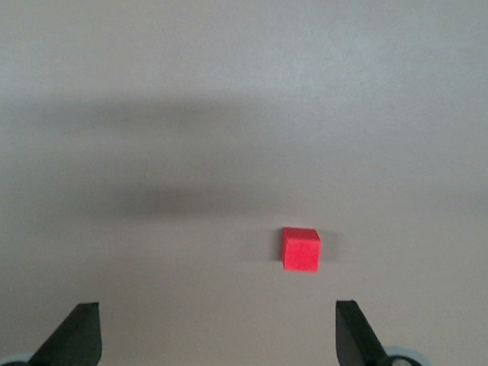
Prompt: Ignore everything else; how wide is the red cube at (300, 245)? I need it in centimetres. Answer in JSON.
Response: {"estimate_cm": 3.8}

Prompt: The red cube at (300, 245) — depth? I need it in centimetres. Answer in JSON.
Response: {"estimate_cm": 40.6}

